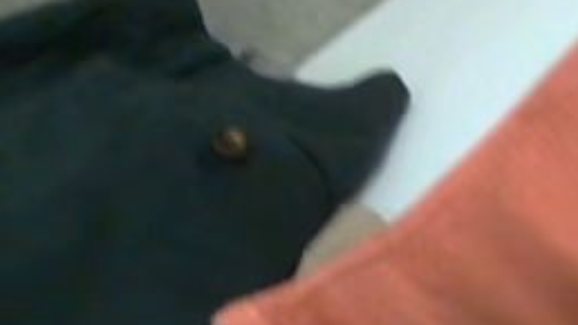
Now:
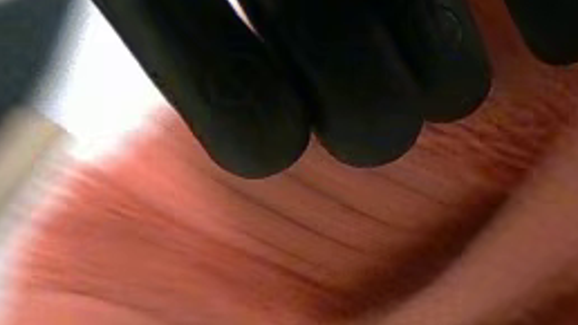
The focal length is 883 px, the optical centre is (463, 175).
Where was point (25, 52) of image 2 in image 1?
[365, 147]
